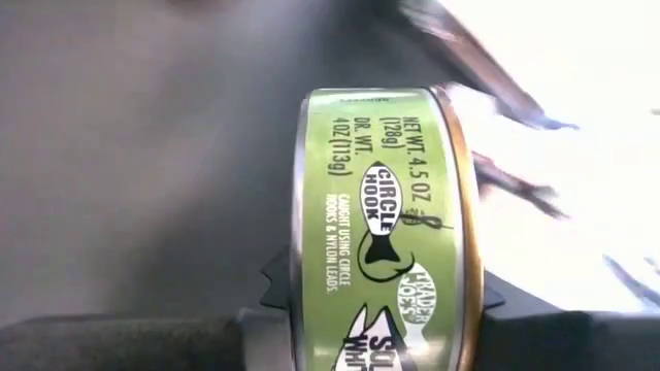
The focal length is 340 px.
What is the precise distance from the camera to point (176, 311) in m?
0.26

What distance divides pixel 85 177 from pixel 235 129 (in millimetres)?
120

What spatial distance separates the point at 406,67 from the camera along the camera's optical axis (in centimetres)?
42.3

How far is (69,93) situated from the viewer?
0.797ft

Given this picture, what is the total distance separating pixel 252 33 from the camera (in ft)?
1.07

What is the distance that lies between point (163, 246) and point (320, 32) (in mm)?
270

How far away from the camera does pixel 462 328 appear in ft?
0.20

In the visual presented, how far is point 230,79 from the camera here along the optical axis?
1.012 feet

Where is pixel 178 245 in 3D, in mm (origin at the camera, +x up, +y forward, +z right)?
(-48, 267, -126)

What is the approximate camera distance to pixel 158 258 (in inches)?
10.15

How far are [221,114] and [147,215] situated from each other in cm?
10.6

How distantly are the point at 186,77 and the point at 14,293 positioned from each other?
0.20 m

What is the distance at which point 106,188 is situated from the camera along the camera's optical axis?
0.25 meters

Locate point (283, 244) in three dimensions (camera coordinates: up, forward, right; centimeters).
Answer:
(-5.5, 31.1, -4.9)

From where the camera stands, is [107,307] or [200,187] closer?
[107,307]

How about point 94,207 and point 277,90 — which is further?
point 277,90

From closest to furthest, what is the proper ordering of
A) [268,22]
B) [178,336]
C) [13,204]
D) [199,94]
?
1. [178,336]
2. [13,204]
3. [199,94]
4. [268,22]

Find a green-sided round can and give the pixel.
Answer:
(382,227)
